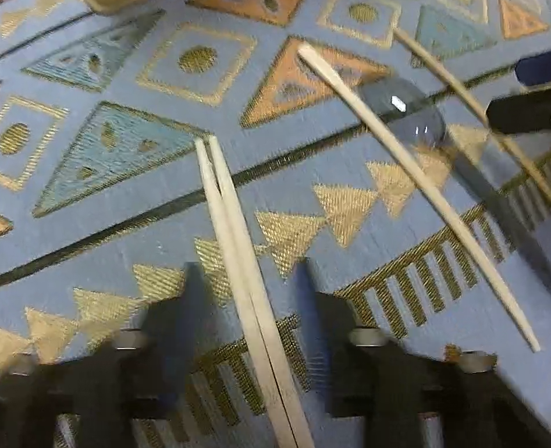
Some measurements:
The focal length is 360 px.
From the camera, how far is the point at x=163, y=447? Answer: About 4.7 in.
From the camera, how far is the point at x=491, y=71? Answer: About 7.2 in.
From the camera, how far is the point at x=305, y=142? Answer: About 6.1 in.
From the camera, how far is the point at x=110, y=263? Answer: About 5.3 in.
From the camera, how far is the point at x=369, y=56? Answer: About 6.8 in.
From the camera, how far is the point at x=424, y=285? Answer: About 5.7 in.
